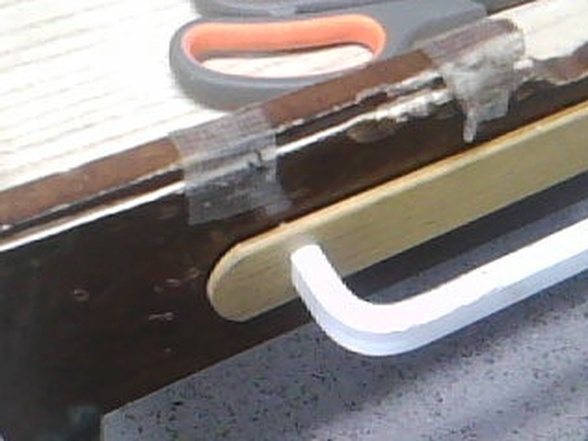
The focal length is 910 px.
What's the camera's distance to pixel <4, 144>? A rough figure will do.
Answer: 0.28 m
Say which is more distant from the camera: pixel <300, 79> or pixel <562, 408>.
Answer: pixel <562, 408>
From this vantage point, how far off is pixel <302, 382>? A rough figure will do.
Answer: 0.36 m
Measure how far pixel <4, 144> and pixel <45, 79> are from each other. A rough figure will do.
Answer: 0.03 m
